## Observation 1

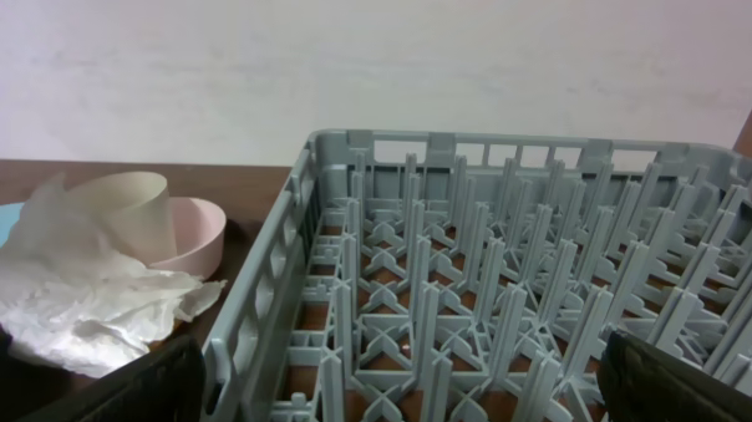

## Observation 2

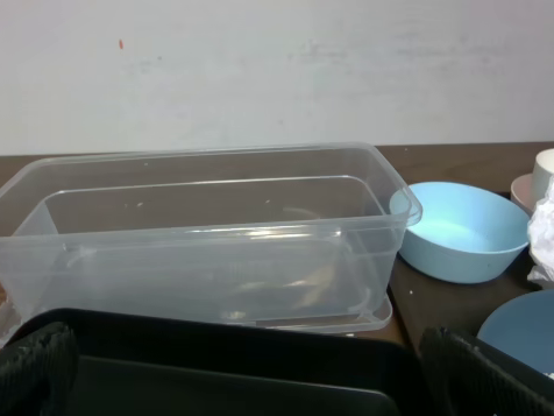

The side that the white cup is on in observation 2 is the right.
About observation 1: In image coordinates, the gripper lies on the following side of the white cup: right.
